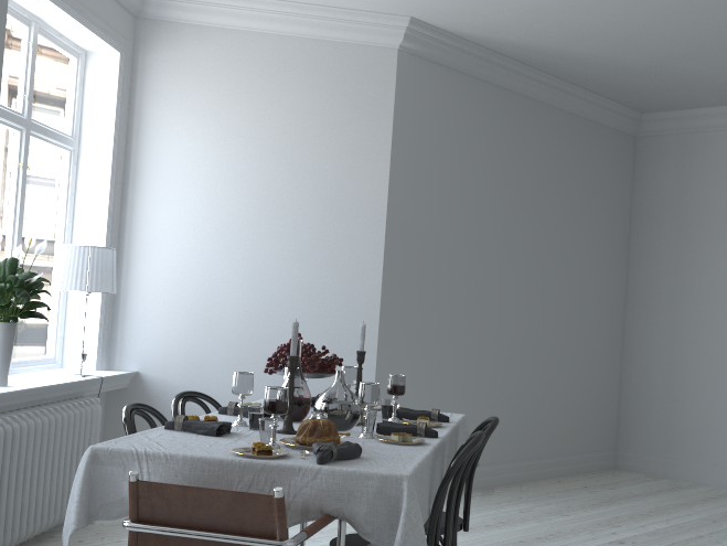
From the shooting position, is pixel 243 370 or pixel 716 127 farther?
pixel 716 127

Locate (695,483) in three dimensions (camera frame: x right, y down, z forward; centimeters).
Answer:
(294, 187, 849)

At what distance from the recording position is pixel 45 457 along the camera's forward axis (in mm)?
5032

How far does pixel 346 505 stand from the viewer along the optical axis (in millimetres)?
3000

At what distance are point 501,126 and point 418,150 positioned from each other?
103cm

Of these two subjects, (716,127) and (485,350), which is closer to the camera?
(485,350)

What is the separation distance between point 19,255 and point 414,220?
282 centimetres

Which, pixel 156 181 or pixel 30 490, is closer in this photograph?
pixel 30 490

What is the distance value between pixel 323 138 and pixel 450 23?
1186 millimetres

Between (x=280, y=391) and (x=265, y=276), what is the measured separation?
3.36 m

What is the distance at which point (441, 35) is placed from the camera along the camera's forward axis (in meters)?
6.93

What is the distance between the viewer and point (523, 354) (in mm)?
7974

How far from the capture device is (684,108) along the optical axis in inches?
343

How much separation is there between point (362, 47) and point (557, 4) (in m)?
1.38

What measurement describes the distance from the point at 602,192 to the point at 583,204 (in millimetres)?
354

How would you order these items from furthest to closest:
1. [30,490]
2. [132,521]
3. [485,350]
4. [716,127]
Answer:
[716,127], [485,350], [30,490], [132,521]

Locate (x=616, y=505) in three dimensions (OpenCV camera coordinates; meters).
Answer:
(1.89, 1.74, 7.22)

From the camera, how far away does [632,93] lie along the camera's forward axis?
27.2ft

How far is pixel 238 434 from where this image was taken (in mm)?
3684

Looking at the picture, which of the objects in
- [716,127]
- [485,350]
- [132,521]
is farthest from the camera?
[716,127]

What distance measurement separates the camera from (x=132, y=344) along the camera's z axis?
6491mm

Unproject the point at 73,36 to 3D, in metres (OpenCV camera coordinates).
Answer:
(-1.76, -1.43, 6.06)

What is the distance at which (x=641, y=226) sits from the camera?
9.11 m
